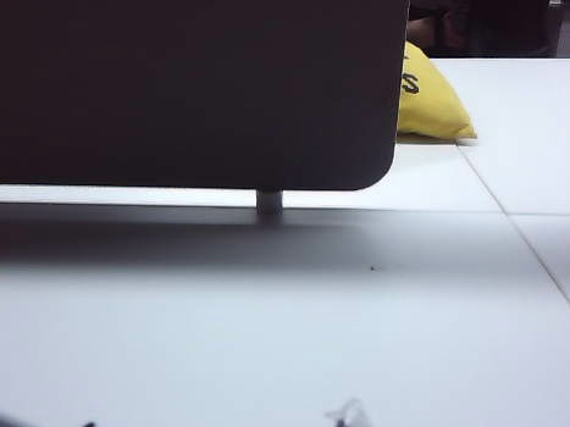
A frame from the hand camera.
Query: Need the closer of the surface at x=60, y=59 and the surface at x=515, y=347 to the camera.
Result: surface at x=515, y=347
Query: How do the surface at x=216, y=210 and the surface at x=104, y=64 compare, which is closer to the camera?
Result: surface at x=104, y=64
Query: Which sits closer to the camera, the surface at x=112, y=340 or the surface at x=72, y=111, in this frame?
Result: surface at x=112, y=340
